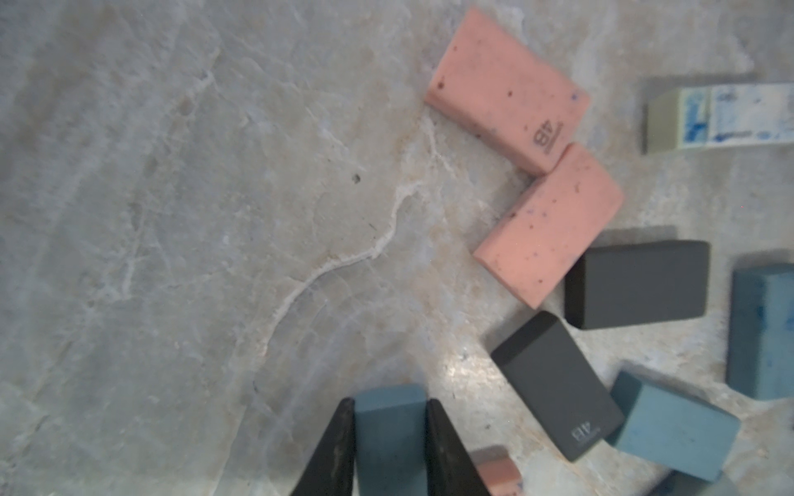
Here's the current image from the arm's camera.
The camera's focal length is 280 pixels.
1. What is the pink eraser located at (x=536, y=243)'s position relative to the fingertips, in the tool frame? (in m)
right: 0.044 m, up: 0.052 m and forward: 0.015 m
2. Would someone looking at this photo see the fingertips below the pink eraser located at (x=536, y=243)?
yes
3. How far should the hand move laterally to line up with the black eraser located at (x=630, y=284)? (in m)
right: 0.077 m
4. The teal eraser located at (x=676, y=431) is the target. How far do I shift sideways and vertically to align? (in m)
right: 0.101 m and down: 0.009 m
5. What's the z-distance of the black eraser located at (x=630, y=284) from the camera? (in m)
0.090 m
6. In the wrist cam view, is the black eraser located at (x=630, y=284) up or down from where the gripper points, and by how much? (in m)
up: 0.039 m
